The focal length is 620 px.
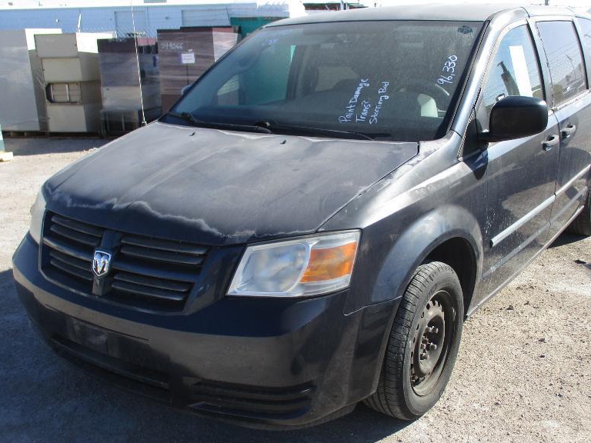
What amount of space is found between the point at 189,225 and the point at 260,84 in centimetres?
159

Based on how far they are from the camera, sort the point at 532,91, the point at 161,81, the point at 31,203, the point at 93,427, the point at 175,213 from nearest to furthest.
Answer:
1. the point at 175,213
2. the point at 93,427
3. the point at 532,91
4. the point at 31,203
5. the point at 161,81

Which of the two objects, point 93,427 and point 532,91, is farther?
point 532,91

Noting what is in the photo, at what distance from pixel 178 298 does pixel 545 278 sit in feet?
10.7

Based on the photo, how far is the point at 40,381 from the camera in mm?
3302

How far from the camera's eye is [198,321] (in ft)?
7.44

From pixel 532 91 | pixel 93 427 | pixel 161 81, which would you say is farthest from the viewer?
pixel 161 81

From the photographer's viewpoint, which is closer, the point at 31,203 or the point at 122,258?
the point at 122,258

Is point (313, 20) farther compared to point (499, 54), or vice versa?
point (313, 20)

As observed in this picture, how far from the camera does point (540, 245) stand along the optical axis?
13.3 feet

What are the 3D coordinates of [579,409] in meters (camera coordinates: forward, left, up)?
(2.96, -1.38, -0.92)

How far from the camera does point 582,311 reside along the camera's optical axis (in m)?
4.03

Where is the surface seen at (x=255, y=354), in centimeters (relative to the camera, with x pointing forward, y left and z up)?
(223, 14, -48)

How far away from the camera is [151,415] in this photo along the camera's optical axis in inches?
118

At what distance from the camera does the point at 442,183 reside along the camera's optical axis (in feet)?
9.06

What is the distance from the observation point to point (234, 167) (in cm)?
280

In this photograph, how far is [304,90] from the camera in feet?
11.6

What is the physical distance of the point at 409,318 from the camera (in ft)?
8.38

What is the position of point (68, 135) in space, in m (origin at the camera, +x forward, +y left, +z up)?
(11.04, 4.00, 1.51)

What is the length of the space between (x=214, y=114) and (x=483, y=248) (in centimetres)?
167

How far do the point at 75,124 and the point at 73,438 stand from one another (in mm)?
8824

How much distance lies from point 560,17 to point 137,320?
12.2 feet

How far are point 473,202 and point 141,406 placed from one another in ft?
6.28
